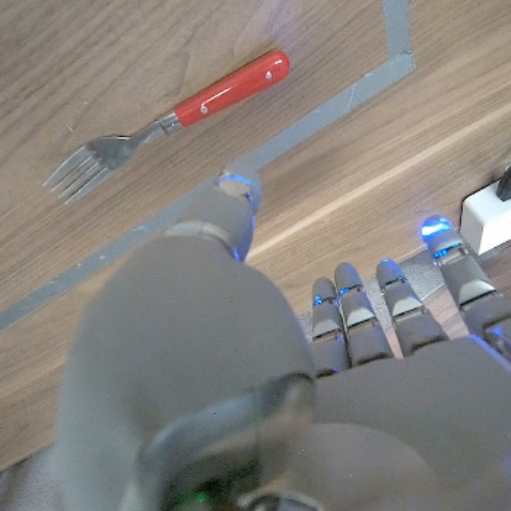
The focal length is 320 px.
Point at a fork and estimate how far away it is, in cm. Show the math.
Location: (104, 154)
Edge pixels: (52, 188), (284, 53)
Size in the image = √((284 - 52)² + (188 - 53)²) = 268 px
Real size ≈ 19.8 cm
Distance = focal length · real size / size in the image = 320 · 19.8 / 268 = 23.6 cm
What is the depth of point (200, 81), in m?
0.227
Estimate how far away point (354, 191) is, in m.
0.351
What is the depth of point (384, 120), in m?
0.296
